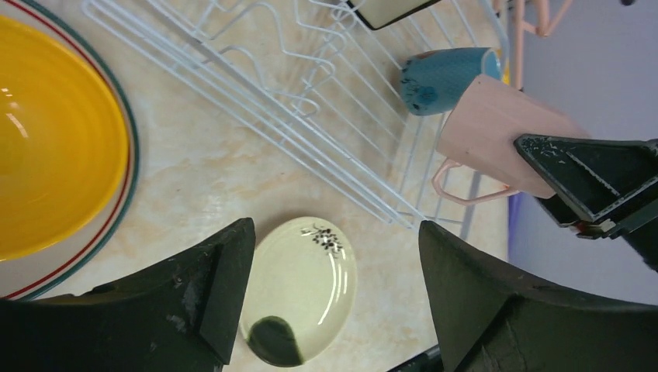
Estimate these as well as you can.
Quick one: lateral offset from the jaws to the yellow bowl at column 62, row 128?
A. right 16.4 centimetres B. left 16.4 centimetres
B
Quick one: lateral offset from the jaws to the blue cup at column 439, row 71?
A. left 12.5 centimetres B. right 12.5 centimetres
B
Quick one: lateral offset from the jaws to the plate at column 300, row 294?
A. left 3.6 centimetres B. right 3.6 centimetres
A
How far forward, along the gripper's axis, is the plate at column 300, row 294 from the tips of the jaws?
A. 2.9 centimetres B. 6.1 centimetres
B
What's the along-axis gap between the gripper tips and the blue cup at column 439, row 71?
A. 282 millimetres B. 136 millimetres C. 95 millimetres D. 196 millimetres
A
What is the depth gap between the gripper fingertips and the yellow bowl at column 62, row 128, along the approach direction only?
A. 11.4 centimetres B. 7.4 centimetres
B
